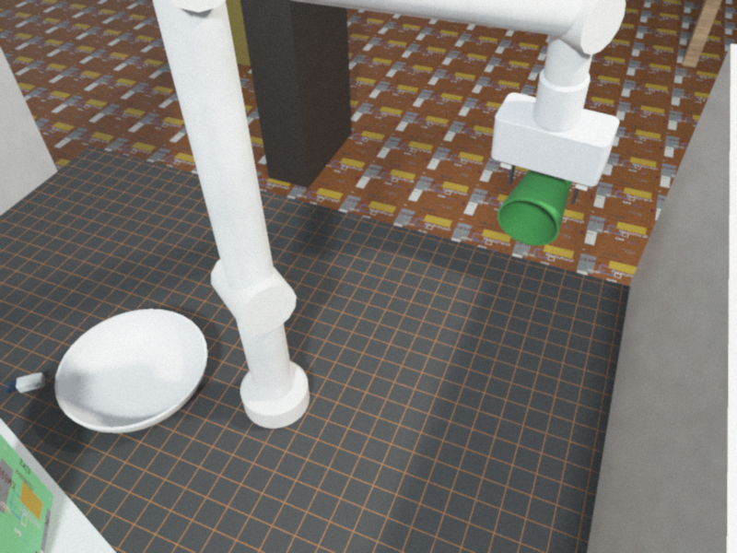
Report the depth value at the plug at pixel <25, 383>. I'd say 733 millimetres.
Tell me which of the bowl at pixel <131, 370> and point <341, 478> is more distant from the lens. The bowl at pixel <131, 370> is farther.
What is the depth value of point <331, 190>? Its depth is about 2237 millimetres.
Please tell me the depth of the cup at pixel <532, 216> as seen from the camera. I'd estimate 826 millimetres.
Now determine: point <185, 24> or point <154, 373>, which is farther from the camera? The more distant is point <154, 373>.
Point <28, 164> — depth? Estimated at 1163 millimetres.
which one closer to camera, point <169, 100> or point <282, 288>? Point <282, 288> is closer.
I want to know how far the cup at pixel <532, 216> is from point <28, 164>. Roughly 945 millimetres in a straight line.
